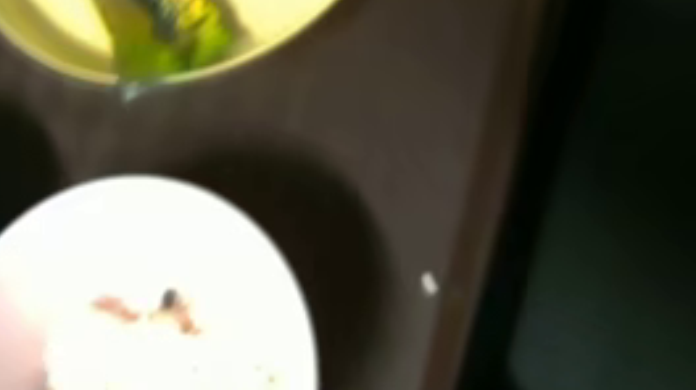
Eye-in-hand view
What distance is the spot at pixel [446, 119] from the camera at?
29.2 cm

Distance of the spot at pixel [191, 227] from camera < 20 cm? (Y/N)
N

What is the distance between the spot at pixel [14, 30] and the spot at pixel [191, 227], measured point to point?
11.2 cm

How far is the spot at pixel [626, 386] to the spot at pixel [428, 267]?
6.9 cm

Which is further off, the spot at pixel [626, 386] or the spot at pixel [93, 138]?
The spot at pixel [93, 138]

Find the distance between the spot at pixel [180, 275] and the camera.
29.4 cm

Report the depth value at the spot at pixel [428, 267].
28.3 cm

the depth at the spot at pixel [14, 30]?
31.6 cm

